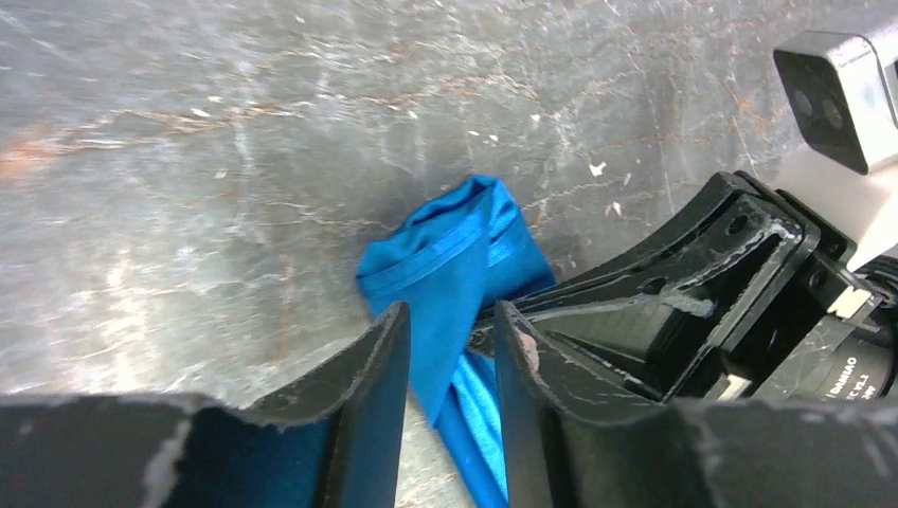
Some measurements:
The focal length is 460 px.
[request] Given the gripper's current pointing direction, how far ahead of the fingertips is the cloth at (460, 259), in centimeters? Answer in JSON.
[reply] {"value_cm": 3}
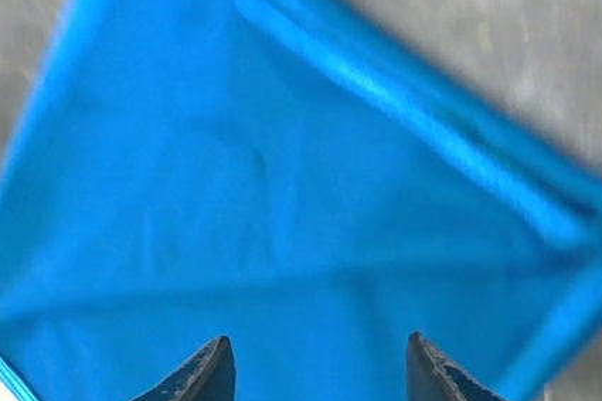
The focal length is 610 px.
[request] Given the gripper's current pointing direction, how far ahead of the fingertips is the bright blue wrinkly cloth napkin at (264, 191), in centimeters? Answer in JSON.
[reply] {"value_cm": 9}
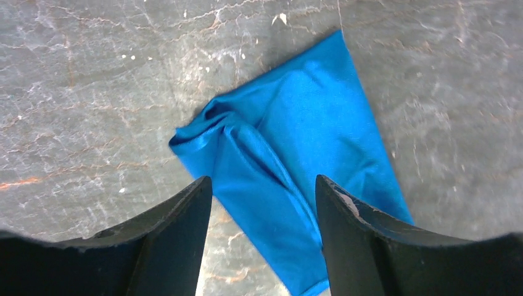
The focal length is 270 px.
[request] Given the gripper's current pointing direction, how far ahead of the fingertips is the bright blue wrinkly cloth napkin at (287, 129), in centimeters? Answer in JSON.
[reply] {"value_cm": 8}
